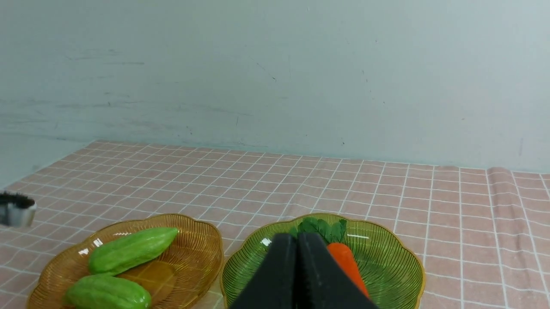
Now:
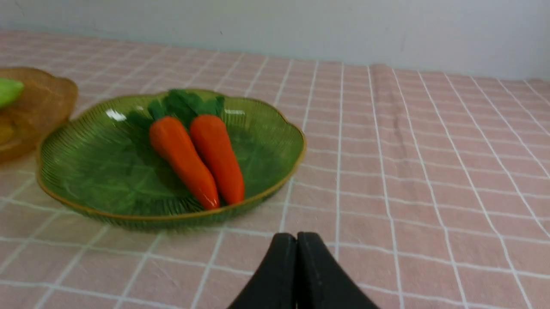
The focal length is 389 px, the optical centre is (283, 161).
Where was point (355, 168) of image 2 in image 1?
[477, 297]
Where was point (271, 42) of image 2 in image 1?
[390, 151]
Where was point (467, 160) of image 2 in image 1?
out of view
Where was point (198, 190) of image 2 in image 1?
out of view
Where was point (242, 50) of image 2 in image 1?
[363, 159]
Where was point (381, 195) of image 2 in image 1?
out of view
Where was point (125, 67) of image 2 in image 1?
[269, 183]
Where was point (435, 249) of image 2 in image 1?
out of view
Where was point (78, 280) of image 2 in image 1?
out of view
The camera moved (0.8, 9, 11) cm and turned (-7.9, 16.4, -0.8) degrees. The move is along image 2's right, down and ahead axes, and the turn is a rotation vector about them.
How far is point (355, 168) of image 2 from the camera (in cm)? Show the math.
Match in image 1: (477, 297)
Lens distortion: small
Corrected for the turn = (477, 297) rotated by (7.9, -16.4, 0.8) degrees = (347, 231)
Shift in y = 231 − 168 = 63 px
Pixels from centre = 231 − 161 = 70 px
Depth = (focal length × move down − pixels from centre × move ahead) ÷ shift = (389 × 9 − 70 × 11) ÷ 63 = (3501 − 770) ÷ 63 = 2731 ÷ 63 = 43.3 cm
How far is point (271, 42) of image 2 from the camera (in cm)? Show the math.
Match in image 1: (390, 151)
Lens distortion: small
Corrected for the turn = (390, 151) rotated by (7.9, -16.4, 0.8) degrees = (277, 98)
Shift in y = 98 − 42 = 56 px
Pixels from centre = 98 − 161 = -63 px
Depth = (focal length × move down − pixels from centre × move ahead) ÷ shift = (389 × 9 − (-63) × 11) ÷ 56 = (3501 − (-693)) ÷ 56 = 4194 ÷ 56 = 74.9 cm
